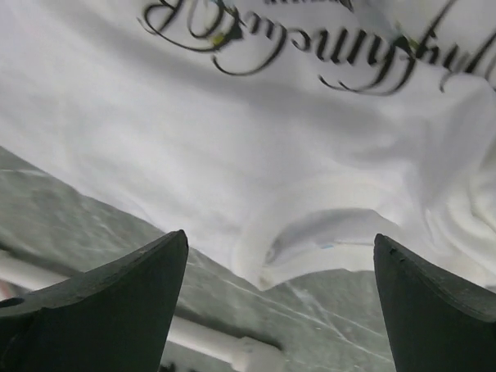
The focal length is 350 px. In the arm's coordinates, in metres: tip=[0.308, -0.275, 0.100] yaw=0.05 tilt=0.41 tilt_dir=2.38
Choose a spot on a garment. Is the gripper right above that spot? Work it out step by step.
Garment: pixel (242, 118)
Where the gripper would land: (323, 157)
Offset right in the image: about -0.051 m
Offset up in the image: about 0.018 m
Image right, in the arm's axes = (cos(yaw), sin(yaw)) = (cos(0.05), sin(0.05)) = (0.999, 0.050)
Image up, in the arm's axes = (-sin(yaw), cos(yaw)) = (-0.050, 0.999)
Move = offset right * image right + offset up * image up = -0.051 * (0.999, 0.050) + 0.018 * (-0.050, 0.999) = (-0.052, 0.015) m
Goal = tip + move = (0.308, -0.275) + (-0.052, 0.015) = (0.256, -0.260) m
Length of the move = sqrt((-0.052)^2 + 0.015^2) = 0.054 m
Lined up (within 0.02 m)? 0.054 >= 0.02, so no
